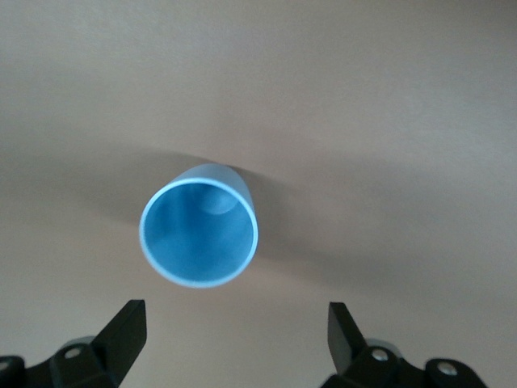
TCP advance needed to reach the cup = 13 cm
wrist cam up-down from the tool axis to the cup = 2 cm up
the cup left or right of hand = left
